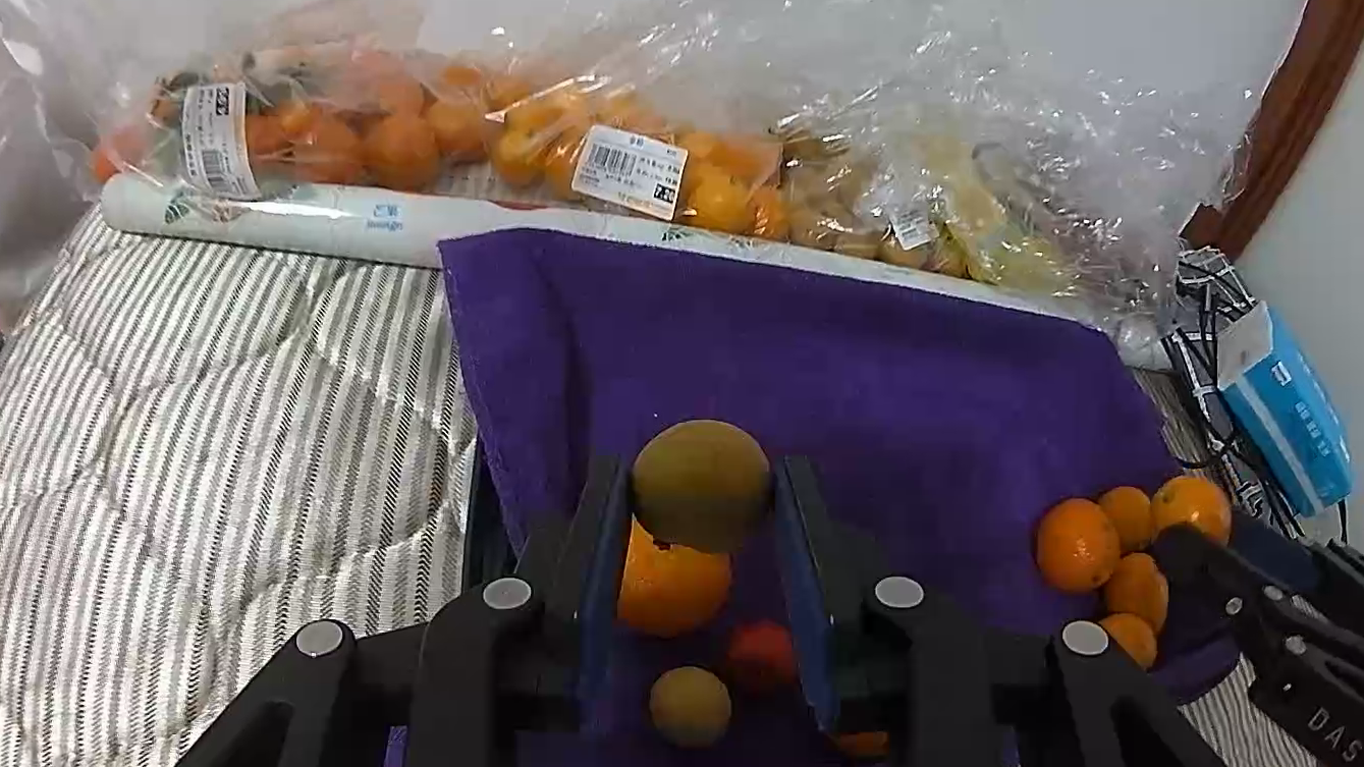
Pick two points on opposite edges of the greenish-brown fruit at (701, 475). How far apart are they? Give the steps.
True span ≈ 2.5 cm
Endpoints: (701, 420), (701, 550)
Span in pixels = 550 - 420 = 130 px
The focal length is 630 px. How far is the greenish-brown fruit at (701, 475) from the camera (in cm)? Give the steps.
Depth = focal length · true span / span in pixels = 630 · 2.5 / 130 = 12.1 cm
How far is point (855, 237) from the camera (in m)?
0.323
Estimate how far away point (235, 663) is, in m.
0.132
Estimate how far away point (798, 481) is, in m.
0.108
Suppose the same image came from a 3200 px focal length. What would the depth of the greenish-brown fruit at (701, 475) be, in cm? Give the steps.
Depth = focal length · true span / span in pixels = 3200 · 2.5 / 130 = 61.5 cm
